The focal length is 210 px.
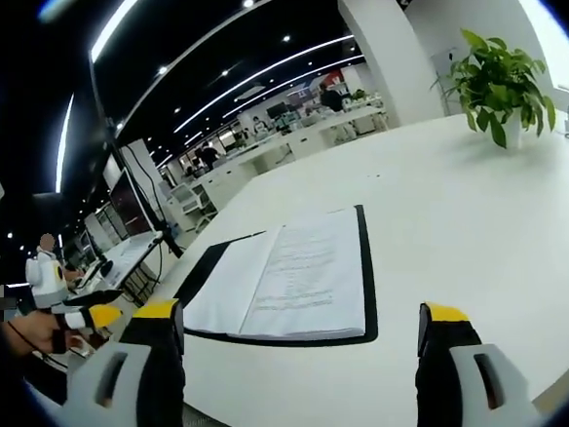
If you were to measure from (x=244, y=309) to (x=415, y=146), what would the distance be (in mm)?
734

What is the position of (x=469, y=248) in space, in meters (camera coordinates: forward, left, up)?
(0.207, -0.268, -0.050)

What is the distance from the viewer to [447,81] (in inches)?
74.12

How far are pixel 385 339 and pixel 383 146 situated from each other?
2.502 ft

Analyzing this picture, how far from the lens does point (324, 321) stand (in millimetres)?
231

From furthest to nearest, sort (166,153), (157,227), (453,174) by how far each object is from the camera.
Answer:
(166,153) → (157,227) → (453,174)

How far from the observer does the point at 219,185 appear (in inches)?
110.22

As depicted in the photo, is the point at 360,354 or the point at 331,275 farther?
the point at 331,275

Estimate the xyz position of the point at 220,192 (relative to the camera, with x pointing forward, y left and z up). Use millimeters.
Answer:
(2839, 914, 300)

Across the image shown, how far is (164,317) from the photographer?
0.253ft

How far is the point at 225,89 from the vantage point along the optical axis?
4.491 meters

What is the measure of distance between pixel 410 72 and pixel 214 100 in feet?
15.297

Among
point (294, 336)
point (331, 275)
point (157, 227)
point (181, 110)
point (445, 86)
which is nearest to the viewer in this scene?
point (294, 336)

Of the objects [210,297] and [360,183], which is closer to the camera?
[210,297]

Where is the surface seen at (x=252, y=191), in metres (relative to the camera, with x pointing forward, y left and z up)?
(0.997, 0.155, 0.107)

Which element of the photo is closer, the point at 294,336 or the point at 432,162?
the point at 294,336

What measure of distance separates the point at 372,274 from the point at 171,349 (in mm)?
277

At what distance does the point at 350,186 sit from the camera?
0.559 metres

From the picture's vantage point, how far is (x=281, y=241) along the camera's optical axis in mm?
457

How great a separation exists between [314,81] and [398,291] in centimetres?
678.2

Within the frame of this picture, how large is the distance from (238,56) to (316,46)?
1.928 metres

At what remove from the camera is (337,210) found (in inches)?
18.77

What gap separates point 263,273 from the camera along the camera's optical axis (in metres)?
0.385
